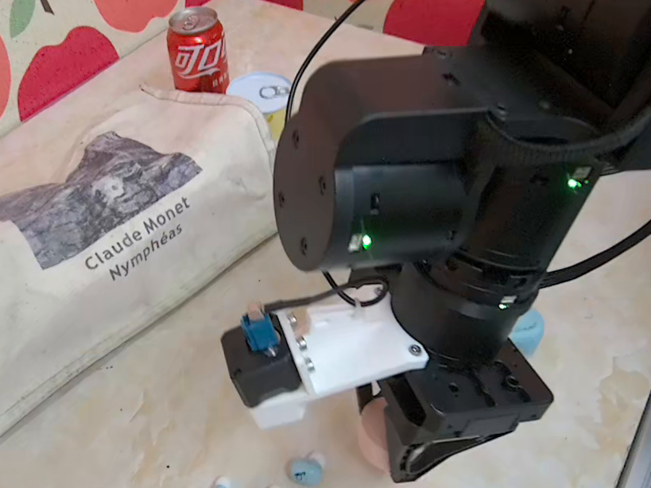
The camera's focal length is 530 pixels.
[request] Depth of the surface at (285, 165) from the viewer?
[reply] About 21.6 cm
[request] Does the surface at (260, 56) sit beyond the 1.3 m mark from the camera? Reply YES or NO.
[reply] NO
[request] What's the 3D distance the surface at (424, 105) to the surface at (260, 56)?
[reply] About 63.0 cm
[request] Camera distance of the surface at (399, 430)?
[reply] About 27.1 cm
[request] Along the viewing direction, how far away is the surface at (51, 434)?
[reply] About 37.4 cm
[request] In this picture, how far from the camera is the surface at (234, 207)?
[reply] About 50.9 cm
